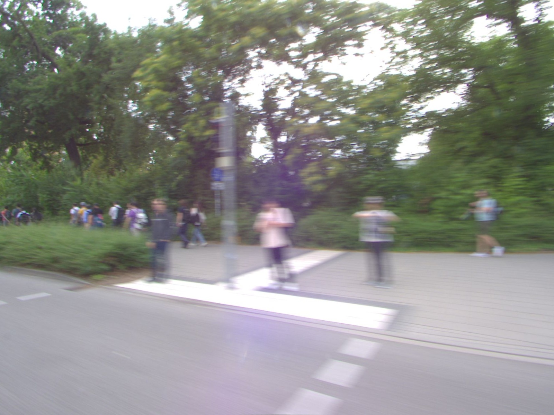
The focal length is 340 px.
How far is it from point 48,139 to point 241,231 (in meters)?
21.6

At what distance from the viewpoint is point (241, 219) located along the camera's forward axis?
1370 centimetres

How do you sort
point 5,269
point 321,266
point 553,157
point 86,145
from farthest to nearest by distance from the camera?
1. point 86,145
2. point 553,157
3. point 5,269
4. point 321,266

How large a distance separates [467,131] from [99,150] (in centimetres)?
2719

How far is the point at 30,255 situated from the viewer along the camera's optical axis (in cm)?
870

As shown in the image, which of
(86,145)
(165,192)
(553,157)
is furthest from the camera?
(86,145)

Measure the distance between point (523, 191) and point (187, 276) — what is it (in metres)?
13.3

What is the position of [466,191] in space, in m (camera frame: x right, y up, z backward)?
(6.12, 0.49, -10.93)

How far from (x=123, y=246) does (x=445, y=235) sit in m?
9.09

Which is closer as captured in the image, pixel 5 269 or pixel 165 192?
pixel 5 269

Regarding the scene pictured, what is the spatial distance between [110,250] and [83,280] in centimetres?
82

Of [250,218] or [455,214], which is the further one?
[250,218]

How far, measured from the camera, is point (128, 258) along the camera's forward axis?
8190 millimetres

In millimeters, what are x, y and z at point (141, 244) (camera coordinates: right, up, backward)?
(-3492, -919, -8746)

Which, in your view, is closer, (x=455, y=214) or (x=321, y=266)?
(x=321, y=266)

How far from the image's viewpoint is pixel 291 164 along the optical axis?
42.7 ft

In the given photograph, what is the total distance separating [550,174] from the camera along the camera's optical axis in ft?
42.2

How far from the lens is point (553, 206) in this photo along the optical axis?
11.7m

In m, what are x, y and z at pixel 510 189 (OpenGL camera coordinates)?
(8.01, 0.58, -11.62)

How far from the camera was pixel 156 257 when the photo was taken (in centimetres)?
725

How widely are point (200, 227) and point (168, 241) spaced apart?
19.0 ft

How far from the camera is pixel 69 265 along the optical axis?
310 inches

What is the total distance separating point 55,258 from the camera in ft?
27.6
